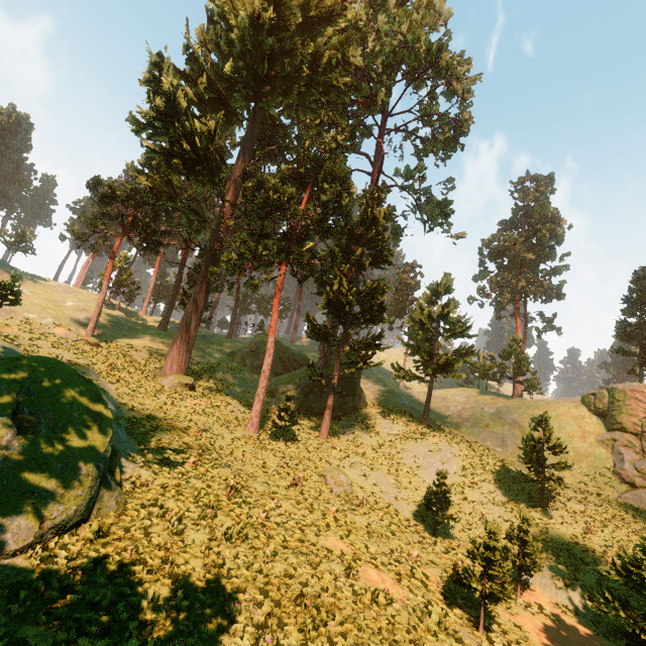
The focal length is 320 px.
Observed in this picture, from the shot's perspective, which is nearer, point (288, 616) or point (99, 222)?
point (288, 616)

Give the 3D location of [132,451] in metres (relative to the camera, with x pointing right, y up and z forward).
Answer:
(-8.56, -5.79, 14.53)

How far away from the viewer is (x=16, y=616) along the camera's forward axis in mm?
7387

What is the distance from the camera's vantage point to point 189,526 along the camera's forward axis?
11.7 meters

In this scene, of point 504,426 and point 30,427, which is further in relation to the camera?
point 504,426

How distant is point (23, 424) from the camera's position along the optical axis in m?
10.1

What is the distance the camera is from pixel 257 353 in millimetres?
40219

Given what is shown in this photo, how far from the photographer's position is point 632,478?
26.8 m

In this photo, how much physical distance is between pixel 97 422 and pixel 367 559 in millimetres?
11768

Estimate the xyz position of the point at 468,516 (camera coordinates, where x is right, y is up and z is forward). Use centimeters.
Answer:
(943, -1250, 2089)

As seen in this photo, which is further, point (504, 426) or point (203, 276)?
point (504, 426)

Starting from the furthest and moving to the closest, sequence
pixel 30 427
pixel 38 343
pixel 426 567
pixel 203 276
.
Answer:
pixel 203 276 → pixel 38 343 → pixel 426 567 → pixel 30 427

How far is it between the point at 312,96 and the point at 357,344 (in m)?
26.0

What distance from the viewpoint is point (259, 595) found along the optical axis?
1002 cm

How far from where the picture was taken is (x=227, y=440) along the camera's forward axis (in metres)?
20.3

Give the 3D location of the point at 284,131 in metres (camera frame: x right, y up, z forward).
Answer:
(-4.63, 22.78, 38.47)

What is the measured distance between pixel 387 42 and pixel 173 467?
3895 cm

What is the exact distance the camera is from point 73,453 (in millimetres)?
10445

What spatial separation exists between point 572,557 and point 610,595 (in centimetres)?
902

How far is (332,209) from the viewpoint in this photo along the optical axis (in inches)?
1095

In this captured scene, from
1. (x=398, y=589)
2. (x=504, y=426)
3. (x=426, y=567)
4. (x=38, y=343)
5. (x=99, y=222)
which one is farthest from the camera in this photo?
(x=504, y=426)

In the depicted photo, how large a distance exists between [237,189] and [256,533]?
1158 inches

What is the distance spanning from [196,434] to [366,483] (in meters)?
11.4
